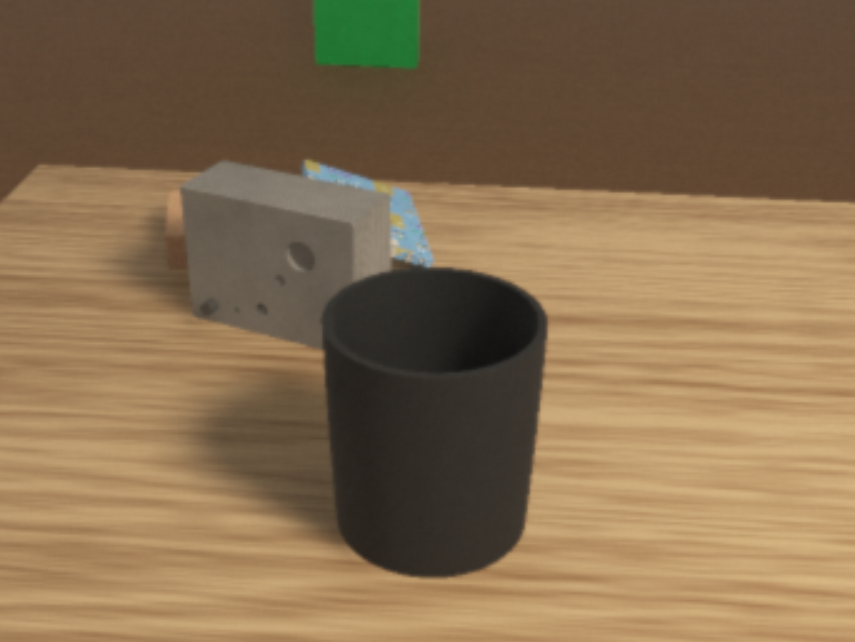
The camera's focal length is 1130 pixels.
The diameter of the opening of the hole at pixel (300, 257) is 1.9 cm.
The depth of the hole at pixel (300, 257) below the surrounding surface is 0.4 cm.
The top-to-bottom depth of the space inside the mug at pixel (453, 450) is 10.4 cm.
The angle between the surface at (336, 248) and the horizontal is 90 degrees.
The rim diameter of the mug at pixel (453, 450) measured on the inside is 9.0 cm.
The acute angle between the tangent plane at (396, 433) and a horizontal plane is 89 degrees.
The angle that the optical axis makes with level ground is 30 degrees.
